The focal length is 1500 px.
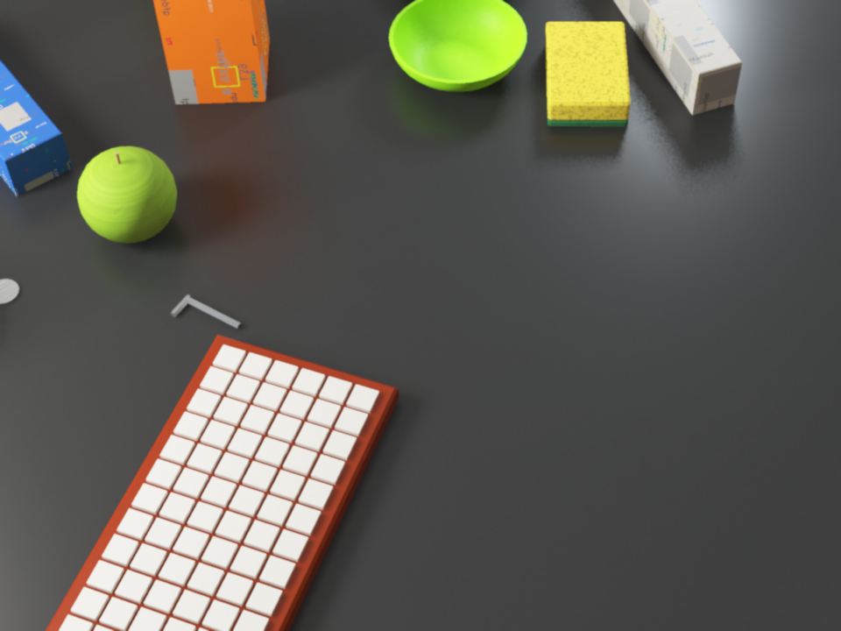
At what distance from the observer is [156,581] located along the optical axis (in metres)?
0.884

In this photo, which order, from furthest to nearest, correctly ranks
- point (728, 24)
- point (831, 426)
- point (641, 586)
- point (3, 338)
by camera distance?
1. point (728, 24)
2. point (3, 338)
3. point (831, 426)
4. point (641, 586)

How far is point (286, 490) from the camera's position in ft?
3.020

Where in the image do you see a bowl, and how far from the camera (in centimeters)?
[457,42], 118.7 centimeters

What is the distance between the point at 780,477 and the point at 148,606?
1.294 feet

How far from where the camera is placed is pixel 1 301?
1039 millimetres

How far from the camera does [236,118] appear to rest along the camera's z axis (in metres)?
1.147

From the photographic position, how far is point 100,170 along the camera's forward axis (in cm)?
103.1

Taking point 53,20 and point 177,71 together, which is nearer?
point 177,71

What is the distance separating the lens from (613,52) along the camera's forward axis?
1.145 m

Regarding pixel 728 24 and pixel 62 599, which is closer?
pixel 62 599

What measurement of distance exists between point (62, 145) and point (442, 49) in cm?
30.4

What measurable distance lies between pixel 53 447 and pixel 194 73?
322 mm

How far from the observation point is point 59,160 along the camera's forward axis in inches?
43.49

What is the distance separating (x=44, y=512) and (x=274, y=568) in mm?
158

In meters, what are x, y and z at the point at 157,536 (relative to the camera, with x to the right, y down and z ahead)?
(-0.159, 0.133, 0.903)

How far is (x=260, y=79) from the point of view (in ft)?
3.735

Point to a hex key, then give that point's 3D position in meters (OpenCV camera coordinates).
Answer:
(205, 309), at (-0.147, -0.004, 1.027)

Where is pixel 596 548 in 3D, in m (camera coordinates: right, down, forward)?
(0.106, 0.141, 0.909)
